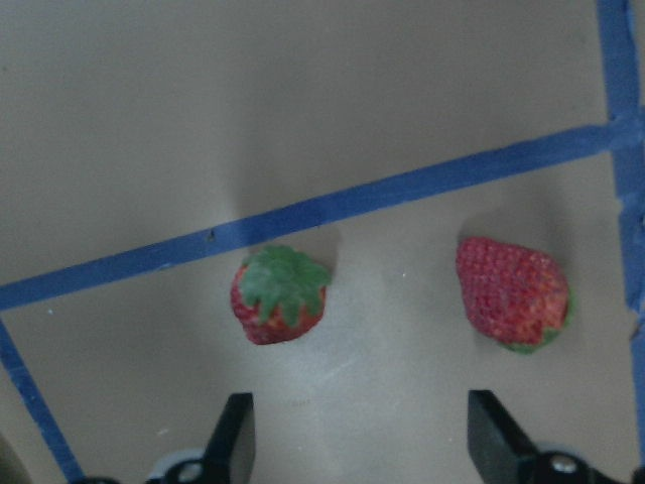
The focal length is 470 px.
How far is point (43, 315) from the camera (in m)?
0.181
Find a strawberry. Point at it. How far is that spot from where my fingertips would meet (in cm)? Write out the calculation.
Where the fingertips would meet: pixel (359, 412), depth ≈ 16.0 cm
Strawberry: pixel (278, 287), depth ≈ 14.2 cm
Ahead = object depth - fingertip depth = 14.2 - 16.0 = -1.8 cm
Right of the fingertips ≈ -2.6 cm
Down from the fingertips ≈ -4.4 cm
Distance = √(ahead² + right² + down²) = √((-1.8)² + (-2.6)² + (-4.4)²) = 5.4 cm
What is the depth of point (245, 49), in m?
0.145
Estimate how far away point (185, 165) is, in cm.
15.8
